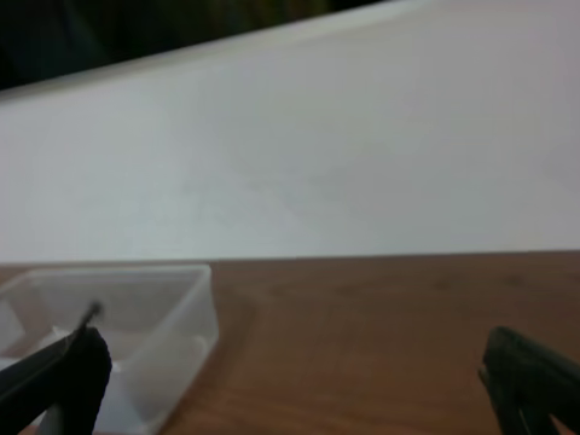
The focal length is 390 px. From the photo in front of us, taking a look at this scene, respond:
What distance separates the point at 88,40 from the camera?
719 mm

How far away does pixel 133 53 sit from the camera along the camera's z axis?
697mm

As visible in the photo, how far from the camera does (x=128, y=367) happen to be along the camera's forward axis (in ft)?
1.11

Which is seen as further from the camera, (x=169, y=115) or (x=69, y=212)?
(x=69, y=212)

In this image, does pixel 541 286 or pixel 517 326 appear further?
pixel 541 286

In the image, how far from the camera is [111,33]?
699mm

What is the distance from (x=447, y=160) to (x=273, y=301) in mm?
324

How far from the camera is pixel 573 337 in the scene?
40.1 cm

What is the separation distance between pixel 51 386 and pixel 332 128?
550 mm

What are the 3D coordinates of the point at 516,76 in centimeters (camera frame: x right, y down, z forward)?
(29.2, -18.1, 49.7)

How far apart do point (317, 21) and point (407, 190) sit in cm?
27.5

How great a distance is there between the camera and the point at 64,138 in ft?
2.41

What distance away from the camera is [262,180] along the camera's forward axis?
654mm

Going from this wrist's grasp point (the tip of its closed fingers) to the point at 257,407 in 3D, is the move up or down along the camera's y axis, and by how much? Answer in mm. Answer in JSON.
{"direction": "down", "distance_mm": 156}

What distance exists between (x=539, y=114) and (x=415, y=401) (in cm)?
39.8

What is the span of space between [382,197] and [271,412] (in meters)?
0.35

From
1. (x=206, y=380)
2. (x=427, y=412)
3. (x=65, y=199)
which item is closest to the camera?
(x=427, y=412)

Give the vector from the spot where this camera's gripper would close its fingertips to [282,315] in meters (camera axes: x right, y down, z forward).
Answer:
(-0.011, 0.099, 0.439)

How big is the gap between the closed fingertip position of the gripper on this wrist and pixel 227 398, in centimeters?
35.9

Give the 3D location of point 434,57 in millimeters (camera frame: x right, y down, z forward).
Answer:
(192, -212, 515)

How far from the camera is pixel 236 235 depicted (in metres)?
0.71

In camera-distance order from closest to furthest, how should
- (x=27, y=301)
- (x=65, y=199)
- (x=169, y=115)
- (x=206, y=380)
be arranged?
(x=206, y=380), (x=27, y=301), (x=169, y=115), (x=65, y=199)

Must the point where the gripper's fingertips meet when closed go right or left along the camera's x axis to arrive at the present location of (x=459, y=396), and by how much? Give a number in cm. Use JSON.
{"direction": "right", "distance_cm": 15.6}

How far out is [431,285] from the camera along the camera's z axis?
53.4 centimetres

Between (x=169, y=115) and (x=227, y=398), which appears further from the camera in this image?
(x=169, y=115)

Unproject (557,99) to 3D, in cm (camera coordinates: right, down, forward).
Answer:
(34.3, -15.1, 49.5)

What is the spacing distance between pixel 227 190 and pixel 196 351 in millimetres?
300
